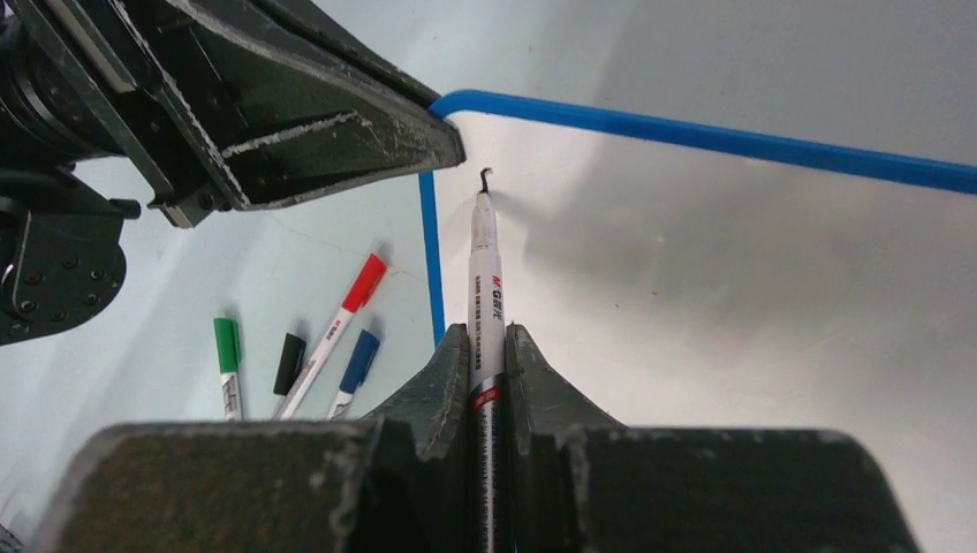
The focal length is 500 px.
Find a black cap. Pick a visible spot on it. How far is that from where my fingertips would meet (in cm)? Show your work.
Where the fingertips would meet: pixel (490, 336), depth ≈ 14.9 cm
Black cap: pixel (293, 348), depth ≈ 34.3 cm
Forward = object depth - fingertip depth = 34.3 - 14.9 = 19.4 cm
Right of the fingertips ≈ -13.8 cm
Down from the fingertips ≈ 3.1 cm
Distance = √(forward² + right² + down²) = √(19.4² + (-13.8)² + 3.1²) = 24.0 cm
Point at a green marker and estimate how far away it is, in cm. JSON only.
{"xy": [225, 327], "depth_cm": 35.9}
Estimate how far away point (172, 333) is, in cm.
37.9
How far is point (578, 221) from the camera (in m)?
0.168
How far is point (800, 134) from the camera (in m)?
0.303
